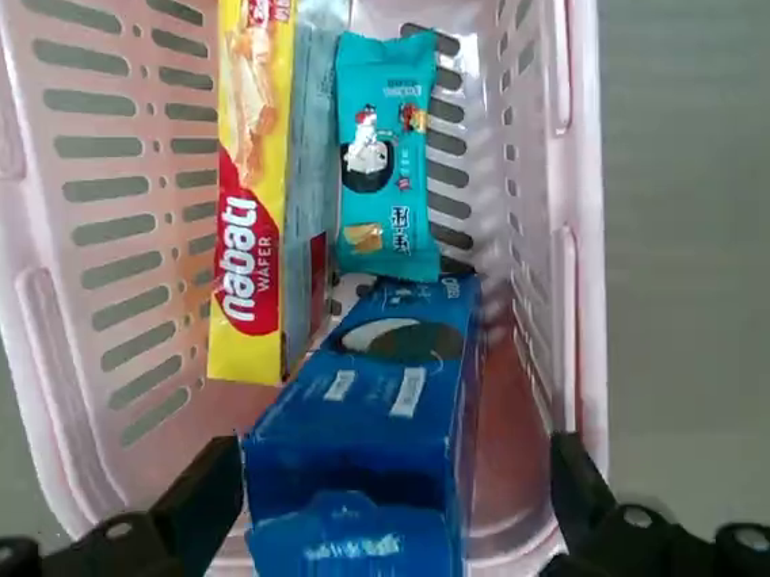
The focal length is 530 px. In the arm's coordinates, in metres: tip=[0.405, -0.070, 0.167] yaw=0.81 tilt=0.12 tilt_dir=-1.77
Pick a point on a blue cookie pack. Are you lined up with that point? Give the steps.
Blue cookie pack: at (381, 430)
Where the gripper would land: (401, 437)
Error right in the image ≈ -0.004 m
Error up in the image ≈ 0.007 m
Image right, in the arm's axes = (cos(yaw), sin(yaw)) = (cos(0.81), sin(0.81)) = (0.689, 0.724)
Image up, in the arm's axes = (-sin(yaw), cos(yaw)) = (-0.724, 0.689)
Move = error right × image right + error up × image up = -0.004 × (0.689, 0.724) + 0.007 × (-0.724, 0.689) = (-0.008, 0.002) m
Target = tip + move = (0.405, -0.070) + (-0.008, 0.002) = (0.397, -0.068) m
Length of the move = √((-0.008)² + 0.002²) = 0.008 m
Lined up (within 0.02 m)? 0.008 < 0.02, so yes
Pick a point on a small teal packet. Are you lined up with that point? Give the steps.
Small teal packet: at (385, 157)
Where the gripper would land: (401, 437)
Error right in the image ≈ -0.026 m
Error up in the image ≈ 0.083 m
Image right, in the arm's axes = (cos(yaw), sin(yaw)) = (cos(0.81), sin(0.81)) = (0.689, 0.724)
Image up, in the arm's axes = (-sin(yaw), cos(yaw)) = (-0.724, 0.689)
Move = error right × image right + error up × image up = -0.026 × (0.689, 0.724) + 0.083 × (-0.724, 0.689) = (-0.078, 0.038) m
Target = tip + move = (0.405, -0.070) + (-0.078, 0.038) = (0.327, -0.032) m
Length of the move = √((-0.078)² + 0.038²) = 0.087 m
Lined up (within 0.02 m)? 0.087 ≥ 0.02, so no
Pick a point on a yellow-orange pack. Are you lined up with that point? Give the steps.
Yellow-orange pack: at (263, 157)
Where the gripper would land: (401, 437)
Error right in the image ≈ -0.065 m
Error up in the image ≈ 0.083 m
Image right, in the arm's axes = (cos(yaw), sin(yaw)) = (cos(0.81), sin(0.81)) = (0.689, 0.724)
Image up, in the arm's axes = (-sin(yaw), cos(yaw)) = (-0.724, 0.689)
Move = error right × image right + error up × image up = -0.065 × (0.689, 0.724) + 0.083 × (-0.724, 0.689) = (-0.105, 0.010) m
Target = tip + move = (0.405, -0.070) + (-0.105, 0.010) = (0.300, -0.060) m
Length of the move = √((-0.105)² + 0.010²) = 0.105 m
Lined up (within 0.02 m)? 0.105 ≥ 0.02, so no
